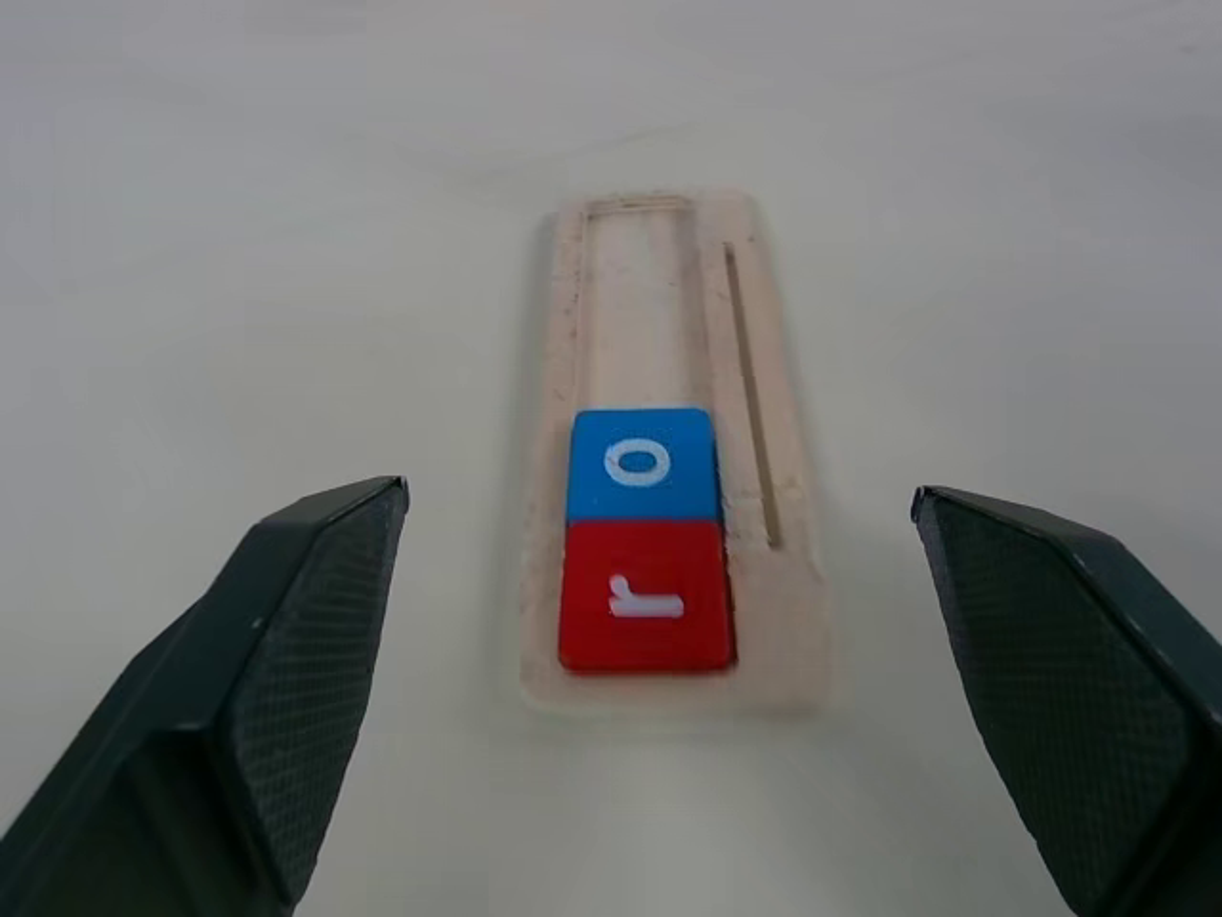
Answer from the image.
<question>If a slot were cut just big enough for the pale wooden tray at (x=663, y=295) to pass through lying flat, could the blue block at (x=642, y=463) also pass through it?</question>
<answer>yes</answer>
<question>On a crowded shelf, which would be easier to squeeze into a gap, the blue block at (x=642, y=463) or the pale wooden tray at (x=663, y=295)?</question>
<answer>the blue block</answer>
